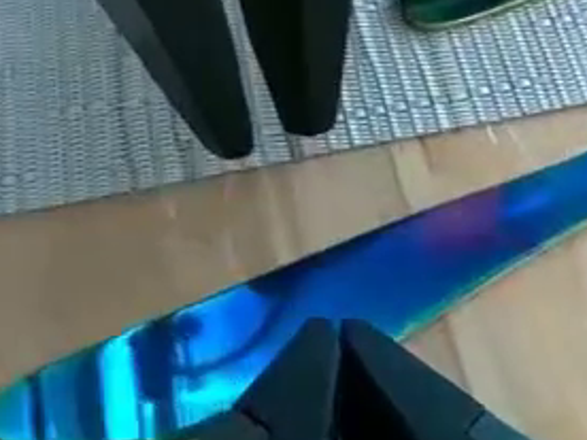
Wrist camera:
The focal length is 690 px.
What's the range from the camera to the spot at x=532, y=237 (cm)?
11.7 cm
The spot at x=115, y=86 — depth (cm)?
13.0 cm
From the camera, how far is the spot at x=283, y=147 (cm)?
12.6 cm
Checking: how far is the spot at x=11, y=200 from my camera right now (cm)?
12.1 cm
